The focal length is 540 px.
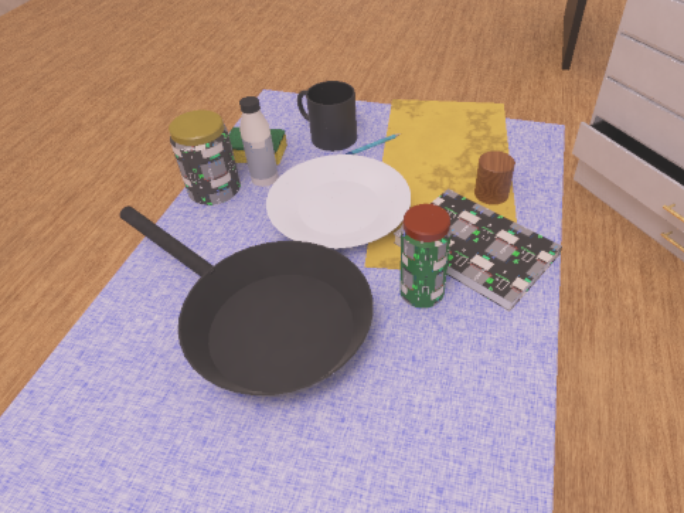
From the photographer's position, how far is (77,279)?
1734 millimetres

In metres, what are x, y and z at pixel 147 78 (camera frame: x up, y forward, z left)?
(0.853, 2.633, 0.926)

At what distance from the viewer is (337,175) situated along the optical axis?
0.916m

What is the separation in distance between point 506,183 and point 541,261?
15.0cm

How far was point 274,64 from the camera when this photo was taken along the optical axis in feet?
8.764

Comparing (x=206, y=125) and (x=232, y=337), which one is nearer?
(x=232, y=337)

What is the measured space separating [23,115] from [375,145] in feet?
6.942

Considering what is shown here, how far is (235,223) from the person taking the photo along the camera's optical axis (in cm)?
86.1

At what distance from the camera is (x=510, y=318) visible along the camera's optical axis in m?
0.698

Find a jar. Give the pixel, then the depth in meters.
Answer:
[424, 255], 0.640 meters

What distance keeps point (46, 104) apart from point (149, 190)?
2.989 feet

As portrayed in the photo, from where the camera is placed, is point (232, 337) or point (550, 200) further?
point (550, 200)

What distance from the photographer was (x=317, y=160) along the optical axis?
0.925 m

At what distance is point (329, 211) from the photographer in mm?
858

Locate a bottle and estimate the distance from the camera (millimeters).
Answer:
[257,143], 859 millimeters

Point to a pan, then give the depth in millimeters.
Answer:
[268, 313], 725 millimeters

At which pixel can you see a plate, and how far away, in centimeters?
(339,200), 87.6 centimeters

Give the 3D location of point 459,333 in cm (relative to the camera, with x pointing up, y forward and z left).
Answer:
(-9.8, 68.7, -15.1)

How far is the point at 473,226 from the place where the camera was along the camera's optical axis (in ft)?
2.602

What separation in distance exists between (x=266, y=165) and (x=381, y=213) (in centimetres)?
20.8
